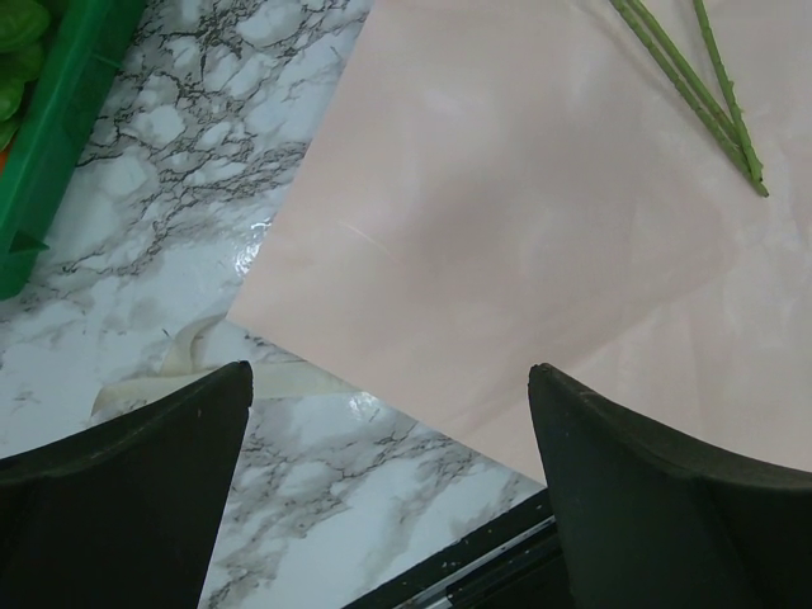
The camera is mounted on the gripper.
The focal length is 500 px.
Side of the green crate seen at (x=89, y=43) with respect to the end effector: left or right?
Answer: To grasp the green crate seen at (x=89, y=43), the jaws have to slide left.
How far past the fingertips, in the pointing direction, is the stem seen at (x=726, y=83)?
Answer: The forward offset of the stem seen at (x=726, y=83) from the gripper's fingertips along the tool axis is 21.8 centimeters.
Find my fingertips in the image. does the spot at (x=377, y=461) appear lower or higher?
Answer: In the image, the spot at (x=377, y=461) appears lower than the fingertips.
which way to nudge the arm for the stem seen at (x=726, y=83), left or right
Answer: The side of the gripper that the stem seen at (x=726, y=83) is on is the right.
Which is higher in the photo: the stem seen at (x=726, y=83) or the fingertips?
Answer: The stem seen at (x=726, y=83) is higher in the photo.
